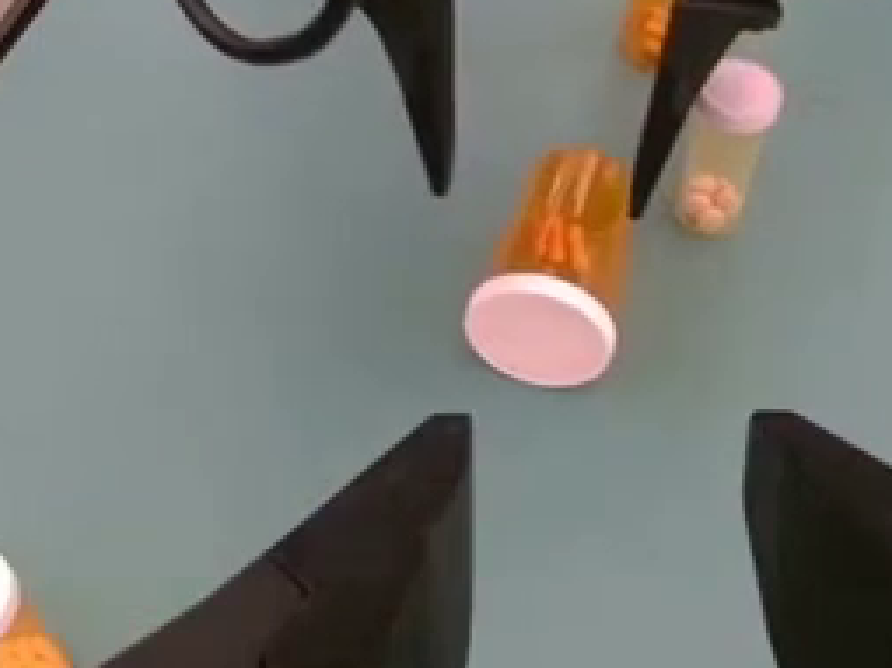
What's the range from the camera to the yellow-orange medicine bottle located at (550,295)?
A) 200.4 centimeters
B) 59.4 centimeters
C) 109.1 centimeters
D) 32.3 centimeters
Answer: D)
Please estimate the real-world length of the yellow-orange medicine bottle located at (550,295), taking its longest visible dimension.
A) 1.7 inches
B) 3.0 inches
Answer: B)
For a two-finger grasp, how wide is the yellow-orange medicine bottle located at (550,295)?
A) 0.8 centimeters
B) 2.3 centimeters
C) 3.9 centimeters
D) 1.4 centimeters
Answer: C)
